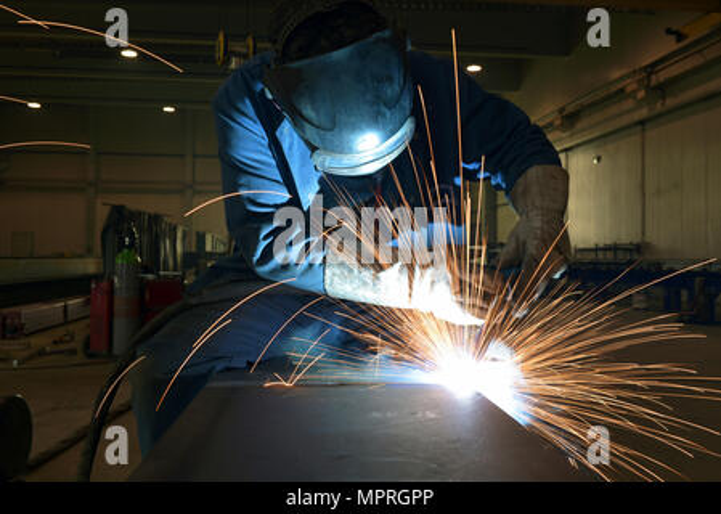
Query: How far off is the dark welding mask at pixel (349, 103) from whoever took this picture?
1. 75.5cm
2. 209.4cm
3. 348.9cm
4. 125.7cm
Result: 4. 125.7cm
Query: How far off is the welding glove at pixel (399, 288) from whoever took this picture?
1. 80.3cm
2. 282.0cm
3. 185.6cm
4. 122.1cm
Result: 4. 122.1cm
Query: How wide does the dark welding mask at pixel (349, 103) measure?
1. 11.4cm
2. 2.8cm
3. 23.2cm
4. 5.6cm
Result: 3. 23.2cm
